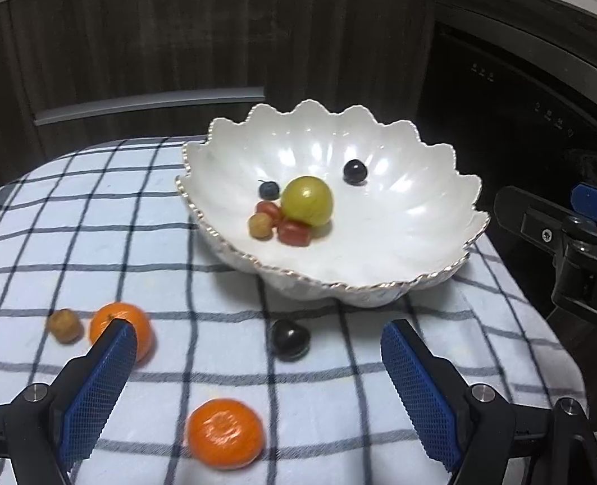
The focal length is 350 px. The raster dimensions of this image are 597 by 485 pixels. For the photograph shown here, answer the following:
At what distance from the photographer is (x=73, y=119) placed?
66.7cm

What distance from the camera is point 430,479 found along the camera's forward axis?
173 millimetres

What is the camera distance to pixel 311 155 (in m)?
0.404

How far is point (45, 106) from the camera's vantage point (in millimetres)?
619

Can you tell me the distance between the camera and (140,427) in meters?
0.184

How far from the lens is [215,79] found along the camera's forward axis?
2.322ft

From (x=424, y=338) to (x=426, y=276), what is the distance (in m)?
0.061

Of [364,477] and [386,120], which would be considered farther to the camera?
[386,120]

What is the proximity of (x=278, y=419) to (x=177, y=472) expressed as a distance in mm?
74

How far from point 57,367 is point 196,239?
172mm

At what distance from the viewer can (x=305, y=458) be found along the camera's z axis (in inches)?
7.27

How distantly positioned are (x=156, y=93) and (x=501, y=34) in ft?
2.456

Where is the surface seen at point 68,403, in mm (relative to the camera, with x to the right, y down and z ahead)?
(-53, 39, 62)

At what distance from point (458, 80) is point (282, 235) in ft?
2.001

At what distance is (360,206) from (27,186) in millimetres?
411

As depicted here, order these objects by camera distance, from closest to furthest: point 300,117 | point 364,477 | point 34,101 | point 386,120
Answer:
1. point 364,477
2. point 300,117
3. point 34,101
4. point 386,120

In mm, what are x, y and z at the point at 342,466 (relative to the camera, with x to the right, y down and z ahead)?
(31, 140, 182)

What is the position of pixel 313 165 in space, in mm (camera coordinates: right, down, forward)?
(18, -91, 403)

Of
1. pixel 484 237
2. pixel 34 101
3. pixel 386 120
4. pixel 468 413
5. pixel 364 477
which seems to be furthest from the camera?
pixel 386 120

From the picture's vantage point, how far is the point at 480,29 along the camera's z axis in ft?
1.719

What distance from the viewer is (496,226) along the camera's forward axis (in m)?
0.622

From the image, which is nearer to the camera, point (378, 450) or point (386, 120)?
point (378, 450)

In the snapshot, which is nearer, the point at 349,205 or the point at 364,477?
the point at 364,477
